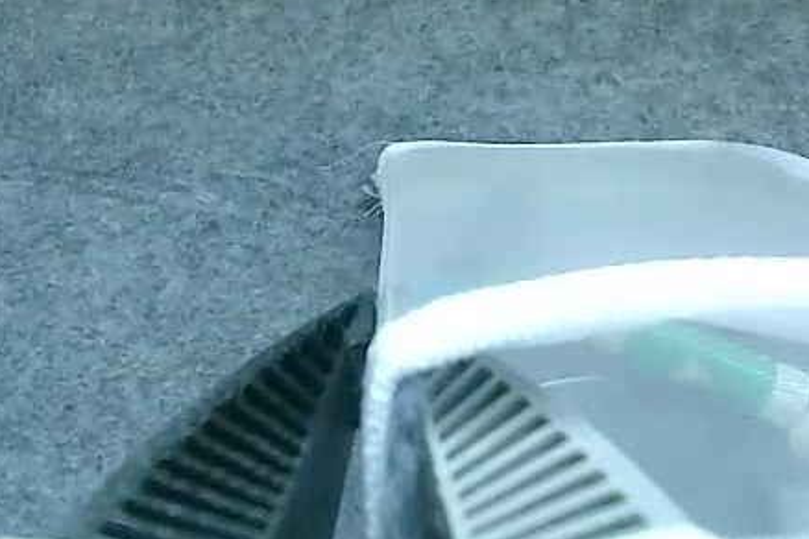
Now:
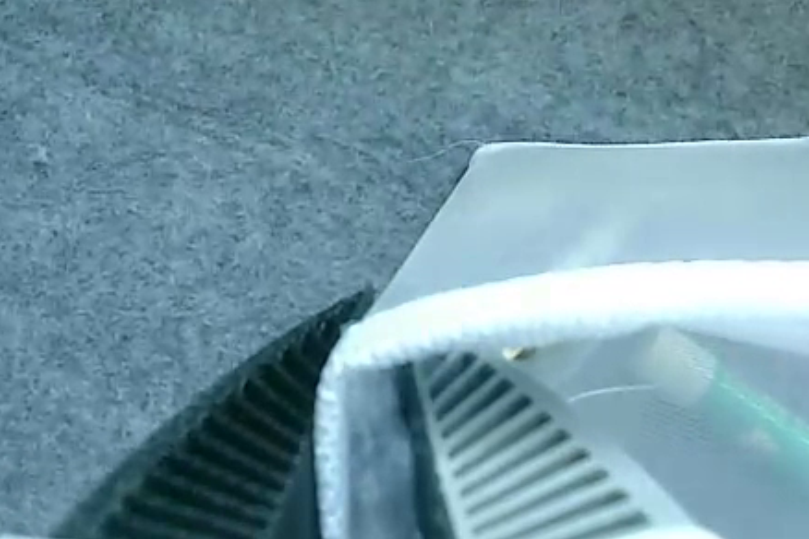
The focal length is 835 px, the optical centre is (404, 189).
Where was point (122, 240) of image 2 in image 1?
[48, 314]
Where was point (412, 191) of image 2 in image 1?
[316, 205]
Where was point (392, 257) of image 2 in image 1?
[309, 273]
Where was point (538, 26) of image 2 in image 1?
[406, 21]
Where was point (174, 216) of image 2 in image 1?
[93, 280]
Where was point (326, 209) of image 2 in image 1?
[236, 241]
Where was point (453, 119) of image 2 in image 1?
[342, 127]
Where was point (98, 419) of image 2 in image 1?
[58, 491]
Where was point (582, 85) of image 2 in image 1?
[459, 68]
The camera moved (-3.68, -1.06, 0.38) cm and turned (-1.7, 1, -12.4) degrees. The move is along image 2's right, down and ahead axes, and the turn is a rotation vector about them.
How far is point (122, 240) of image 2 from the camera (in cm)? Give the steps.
In image 1: (48, 314)
Lens distortion: small
With the camera's turn undone = (48, 314) rotated by (1.7, -1, 12.4) degrees = (16, 209)
Shift in x = 16 - 122 = -106 px
Pixels from centre = 16 - 404 = -388 px
Depth = (focal length · move right - pixels from centre · move ahead) / shift = (835 · (-3.68) - (-388) · 0.38) / (-106) = (-3072.8 - (-147.44)) / (-106) = -2925.36 / (-106) = 27.6 cm
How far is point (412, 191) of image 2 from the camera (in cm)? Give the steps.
In image 1: (316, 205)
Lens distortion: small
With the camera's turn undone = (316, 205) rotated by (1.7, -1, 12.4) degrees = (303, 160)
Shift in x = 303 - 412 = -109 px
Pixels from centre = 303 - 404 = -101 px
Depth = (focal length · move right - pixels from centre · move ahead) / shift = (835 · (-3.68) - (-101) · 0.38) / (-109) = (-3072.8 - (-38.38)) / (-109) = -3034.42 / (-109) = 27.8 cm
